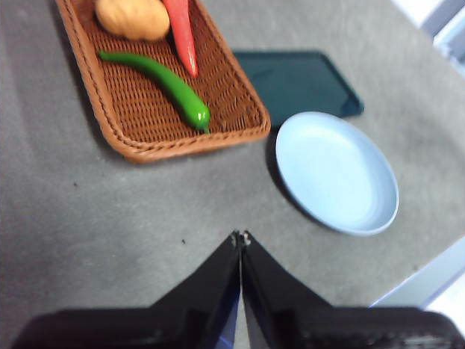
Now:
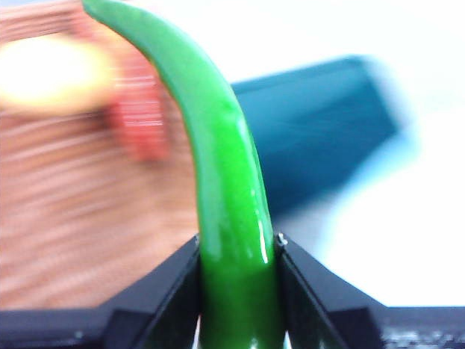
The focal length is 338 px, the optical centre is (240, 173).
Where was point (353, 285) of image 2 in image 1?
on the gripper
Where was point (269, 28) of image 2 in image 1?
[270, 30]
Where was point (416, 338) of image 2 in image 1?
on the gripper
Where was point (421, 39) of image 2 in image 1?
[369, 55]
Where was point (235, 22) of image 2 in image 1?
[249, 23]
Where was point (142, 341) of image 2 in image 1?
on the gripper
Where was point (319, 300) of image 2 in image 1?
on the gripper
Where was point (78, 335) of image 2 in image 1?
on the gripper
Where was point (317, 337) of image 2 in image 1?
on the gripper
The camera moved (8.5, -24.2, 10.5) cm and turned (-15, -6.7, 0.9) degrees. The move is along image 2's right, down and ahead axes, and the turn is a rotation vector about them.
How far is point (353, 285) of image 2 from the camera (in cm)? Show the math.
In image 1: it moves with the camera, so can't triangulate
Depth ≈ 8.8 cm
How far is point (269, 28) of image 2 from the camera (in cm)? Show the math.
In image 1: (270, 30)
Lens distortion: small
Without the rotation = (270, 30) rotated by (15, 6.7, -0.9) degrees = (316, -96)
Shift in y = -96 - 28 = -124 px
Pixels from centre = -96 - 173 = -269 px
Depth = (focal length · move down - pixels from centre · move ahead) / shift = (338 · (-24.2) - (-269) · 10.5) / (-124) = (-8179.6 - (-2824.5)) / (-124) = -5355.1 / (-124) = 43.2 cm
